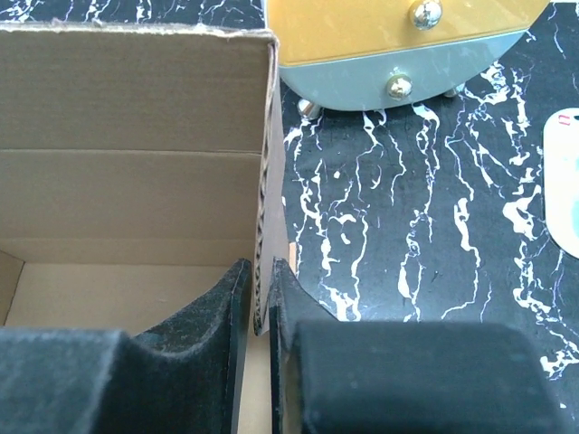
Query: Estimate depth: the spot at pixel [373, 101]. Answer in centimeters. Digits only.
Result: 38.4
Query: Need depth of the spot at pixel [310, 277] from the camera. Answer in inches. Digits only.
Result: 13.8
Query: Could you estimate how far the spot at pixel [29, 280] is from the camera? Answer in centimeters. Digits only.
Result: 32.9
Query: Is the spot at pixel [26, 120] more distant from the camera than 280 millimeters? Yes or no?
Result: no
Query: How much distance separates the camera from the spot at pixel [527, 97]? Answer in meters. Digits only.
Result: 0.425
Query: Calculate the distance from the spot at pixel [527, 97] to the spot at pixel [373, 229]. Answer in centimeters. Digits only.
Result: 23.3
